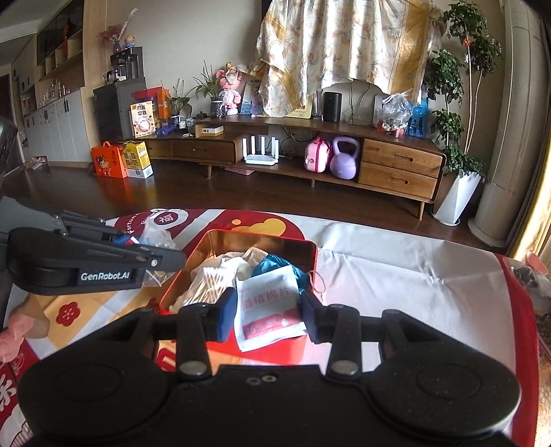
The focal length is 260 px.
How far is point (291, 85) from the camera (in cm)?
150.1
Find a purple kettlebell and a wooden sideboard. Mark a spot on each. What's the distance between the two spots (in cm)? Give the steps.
Purple kettlebell: at (344, 162), depth ≈ 146.1 cm
Wooden sideboard: at (396, 165), depth ≈ 132.9 cm
Difference across the image ≈ 28.8 cm
Depth difference = 146.1 - 132.9 = 13.2 cm
Straight-line distance = √(difference across the image² + depth difference²) = √(28.8² + 13.2²) = 31.7 cm
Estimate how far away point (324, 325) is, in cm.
9.5
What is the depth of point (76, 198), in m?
1.755
